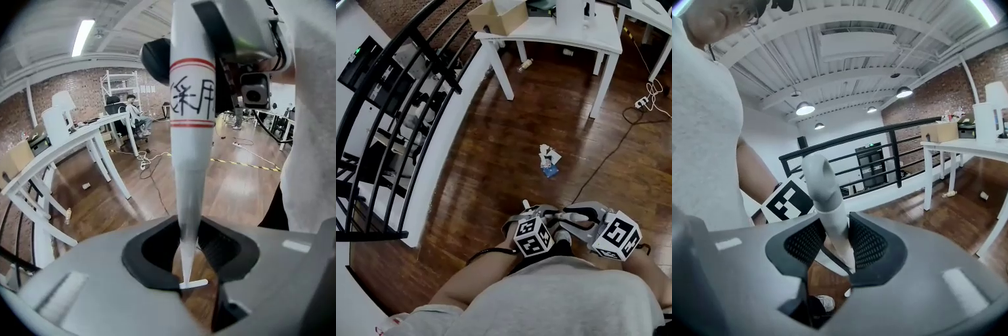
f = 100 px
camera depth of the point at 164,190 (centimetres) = 108
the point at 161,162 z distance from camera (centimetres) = 153
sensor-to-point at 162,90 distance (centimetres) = 412
